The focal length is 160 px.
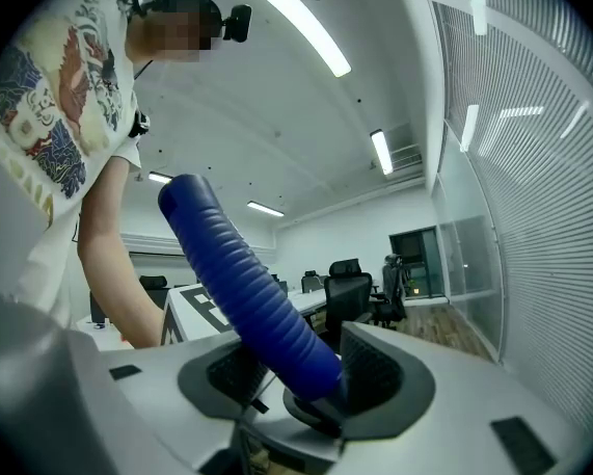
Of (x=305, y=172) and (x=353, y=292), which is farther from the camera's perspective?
(x=305, y=172)

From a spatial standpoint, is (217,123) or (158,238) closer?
(217,123)

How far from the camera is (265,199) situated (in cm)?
483.4

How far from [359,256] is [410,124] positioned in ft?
11.086

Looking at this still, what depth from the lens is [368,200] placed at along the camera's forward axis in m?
4.112

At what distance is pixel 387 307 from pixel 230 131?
3.736m

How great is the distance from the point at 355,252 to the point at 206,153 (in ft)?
14.061

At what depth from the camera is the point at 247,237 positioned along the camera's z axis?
5.127 metres

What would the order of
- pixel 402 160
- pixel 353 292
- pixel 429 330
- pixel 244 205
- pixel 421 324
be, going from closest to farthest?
pixel 353 292 → pixel 429 330 → pixel 421 324 → pixel 402 160 → pixel 244 205

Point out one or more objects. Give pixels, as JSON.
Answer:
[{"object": "blue grip", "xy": [247, 288]}]

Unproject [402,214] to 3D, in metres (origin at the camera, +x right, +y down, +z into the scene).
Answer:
(2.677, -0.619, 3.513)

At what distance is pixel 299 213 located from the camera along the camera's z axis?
5.399m

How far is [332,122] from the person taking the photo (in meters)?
2.502

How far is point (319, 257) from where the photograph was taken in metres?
4.808

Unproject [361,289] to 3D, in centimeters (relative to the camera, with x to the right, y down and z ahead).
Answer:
(61.8, 48.8, 136.3)

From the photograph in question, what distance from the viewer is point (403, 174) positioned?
10.623 feet

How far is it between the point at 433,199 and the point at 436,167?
1.171m

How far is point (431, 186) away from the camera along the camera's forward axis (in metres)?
2.562
